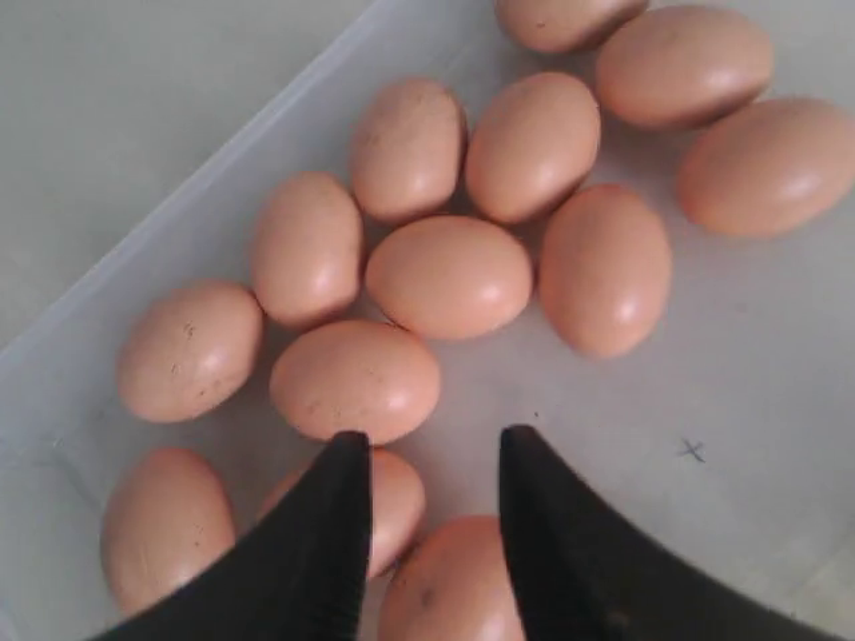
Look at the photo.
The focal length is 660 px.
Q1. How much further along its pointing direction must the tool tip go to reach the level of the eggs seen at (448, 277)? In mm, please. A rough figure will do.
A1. 100 millimeters more.

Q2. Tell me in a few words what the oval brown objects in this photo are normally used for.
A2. Cooking and eating

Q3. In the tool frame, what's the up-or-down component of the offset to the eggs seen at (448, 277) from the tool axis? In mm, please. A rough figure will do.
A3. Just 4 millimeters up.

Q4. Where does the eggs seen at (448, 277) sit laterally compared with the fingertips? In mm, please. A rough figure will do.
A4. Roughly 7 millimeters right.

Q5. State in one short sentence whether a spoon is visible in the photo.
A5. No, there is no spoon visible.

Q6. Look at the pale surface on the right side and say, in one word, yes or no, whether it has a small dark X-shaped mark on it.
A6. Yes

